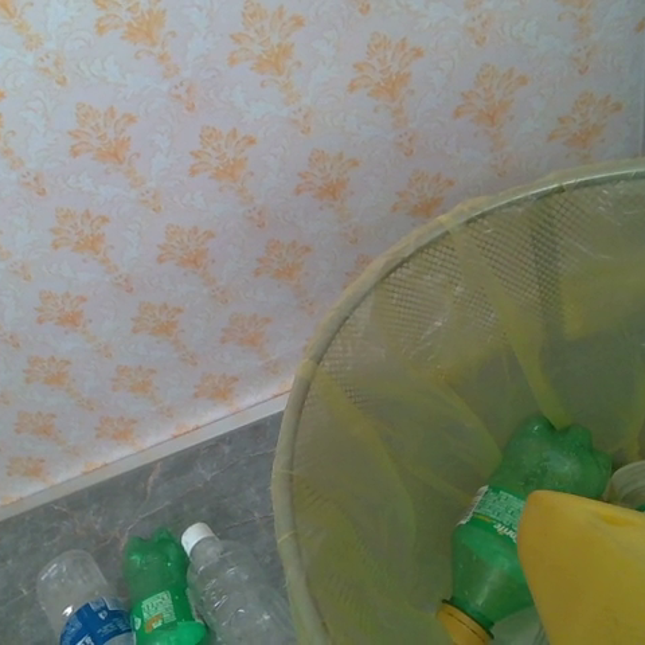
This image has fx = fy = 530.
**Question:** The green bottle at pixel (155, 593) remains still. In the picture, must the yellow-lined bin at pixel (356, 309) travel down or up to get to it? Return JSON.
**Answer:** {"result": "down"}

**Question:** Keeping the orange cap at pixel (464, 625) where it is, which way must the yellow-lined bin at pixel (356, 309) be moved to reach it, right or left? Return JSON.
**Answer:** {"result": "right"}

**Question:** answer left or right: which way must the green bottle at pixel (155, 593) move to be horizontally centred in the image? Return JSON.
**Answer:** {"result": "right"}

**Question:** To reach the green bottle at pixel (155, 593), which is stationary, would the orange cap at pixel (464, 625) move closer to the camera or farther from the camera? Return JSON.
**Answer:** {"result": "farther"}

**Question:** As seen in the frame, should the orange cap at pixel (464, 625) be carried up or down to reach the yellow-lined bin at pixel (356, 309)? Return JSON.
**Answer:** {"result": "up"}

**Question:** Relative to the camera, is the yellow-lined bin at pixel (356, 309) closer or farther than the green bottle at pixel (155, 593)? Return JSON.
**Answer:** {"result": "closer"}

